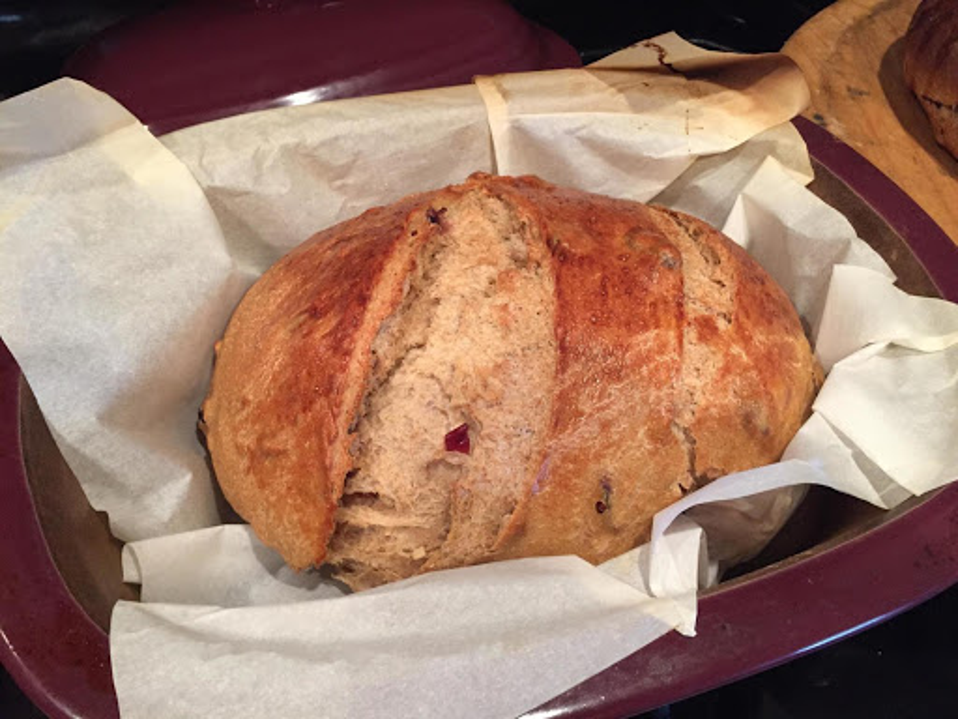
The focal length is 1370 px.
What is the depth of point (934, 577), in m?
0.49
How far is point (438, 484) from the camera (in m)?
0.52
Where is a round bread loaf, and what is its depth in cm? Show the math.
Location: (496, 382)
Edge pixels: (204, 427), (799, 332)
Apparent span = √((799 - 204)² + (427 - 332)²) = 603 px
Real span ≈ 23.0 cm
Depth = focal length · real span / apparent span = 1370 · 23.0 / 603 = 52.3 cm
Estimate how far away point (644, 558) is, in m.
0.51
